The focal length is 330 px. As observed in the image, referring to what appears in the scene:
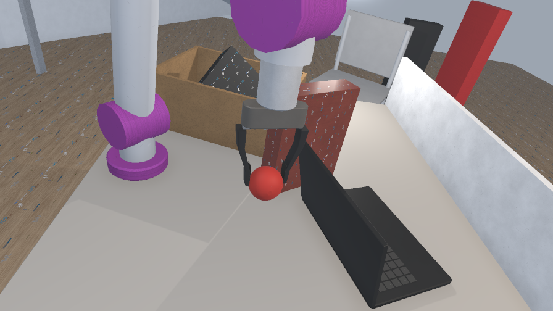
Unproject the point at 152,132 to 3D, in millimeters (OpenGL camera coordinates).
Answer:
(-285, 52, -756)

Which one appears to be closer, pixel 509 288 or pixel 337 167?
pixel 509 288

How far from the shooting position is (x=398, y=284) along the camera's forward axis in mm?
638

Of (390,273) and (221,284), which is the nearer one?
(221,284)

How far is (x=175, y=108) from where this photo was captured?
936 mm

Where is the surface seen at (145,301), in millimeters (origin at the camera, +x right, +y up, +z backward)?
(-218, -243, -545)

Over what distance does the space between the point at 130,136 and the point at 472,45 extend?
212.6 cm

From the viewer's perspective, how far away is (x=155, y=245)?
0.64 meters

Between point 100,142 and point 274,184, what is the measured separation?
1731 millimetres

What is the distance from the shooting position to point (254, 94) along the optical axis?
1.04m

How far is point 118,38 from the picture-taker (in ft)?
1.99

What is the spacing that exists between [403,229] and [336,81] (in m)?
0.39

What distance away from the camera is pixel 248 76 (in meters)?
1.04

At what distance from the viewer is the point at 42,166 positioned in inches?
66.26

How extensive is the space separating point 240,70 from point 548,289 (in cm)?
91.4

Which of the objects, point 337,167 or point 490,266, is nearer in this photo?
point 490,266

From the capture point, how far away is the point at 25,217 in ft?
4.63
